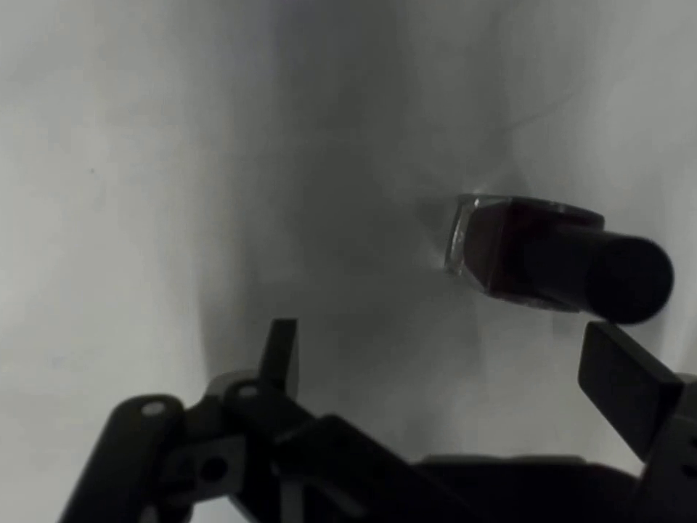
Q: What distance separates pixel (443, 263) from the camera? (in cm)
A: 17.8cm.
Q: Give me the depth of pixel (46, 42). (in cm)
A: 16.1cm.
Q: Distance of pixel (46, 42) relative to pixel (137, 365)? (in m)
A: 0.105m.
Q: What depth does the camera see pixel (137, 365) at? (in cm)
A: 17.6cm.
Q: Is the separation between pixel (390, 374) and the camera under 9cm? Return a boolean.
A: False
